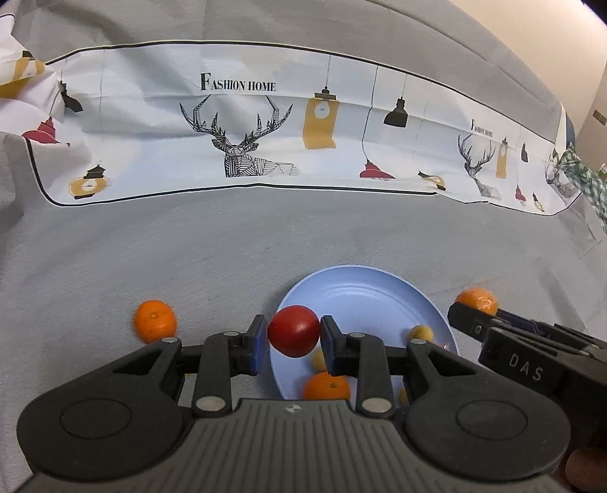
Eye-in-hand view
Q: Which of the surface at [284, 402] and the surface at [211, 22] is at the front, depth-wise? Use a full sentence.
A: Of the surface at [284, 402] and the surface at [211, 22], the camera is closer to the surface at [284, 402].
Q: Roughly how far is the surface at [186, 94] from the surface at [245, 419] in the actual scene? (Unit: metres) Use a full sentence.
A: Between the surface at [186, 94] and the surface at [245, 419], the distance is 0.444 m.
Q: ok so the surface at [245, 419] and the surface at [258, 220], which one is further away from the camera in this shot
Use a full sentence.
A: When the surface at [245, 419] and the surface at [258, 220] are compared by camera distance, the farther is the surface at [258, 220].
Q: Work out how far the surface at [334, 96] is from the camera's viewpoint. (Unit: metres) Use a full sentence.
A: Relative to the camera, the surface at [334, 96] sits at a depth of 0.449 m.
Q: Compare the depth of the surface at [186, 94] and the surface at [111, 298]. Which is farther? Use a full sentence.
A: Seen from the camera, of the surface at [186, 94] and the surface at [111, 298] the further one is the surface at [186, 94].
